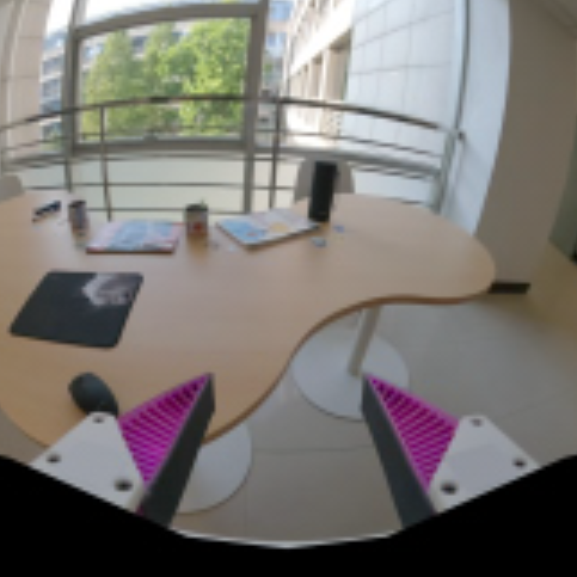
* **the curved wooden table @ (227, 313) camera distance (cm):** 63
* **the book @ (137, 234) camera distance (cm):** 86
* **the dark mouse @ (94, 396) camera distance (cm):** 38
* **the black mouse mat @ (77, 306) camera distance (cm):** 57
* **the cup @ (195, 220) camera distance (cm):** 85
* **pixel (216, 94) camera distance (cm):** 177
